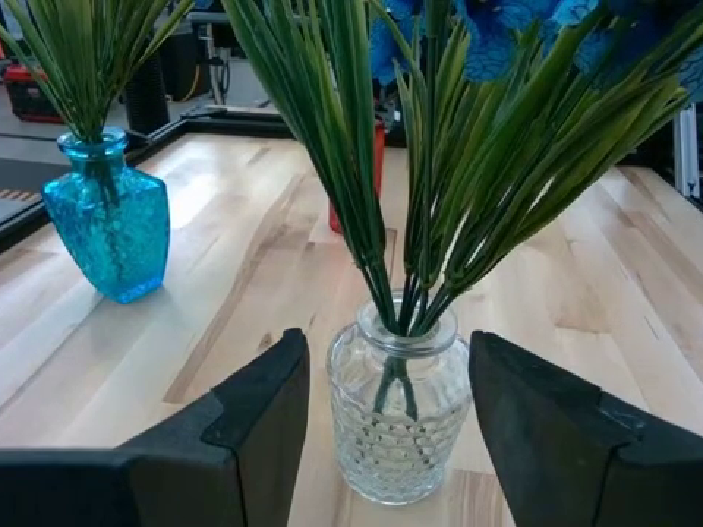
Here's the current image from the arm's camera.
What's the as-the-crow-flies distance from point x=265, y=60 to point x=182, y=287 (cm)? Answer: Straight line: 31.7 centimetres.
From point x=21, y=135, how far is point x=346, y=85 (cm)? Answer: 398.6 centimetres or so.
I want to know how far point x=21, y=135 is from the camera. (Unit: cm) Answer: Roughly 326.2 centimetres.
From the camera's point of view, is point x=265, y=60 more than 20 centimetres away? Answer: no
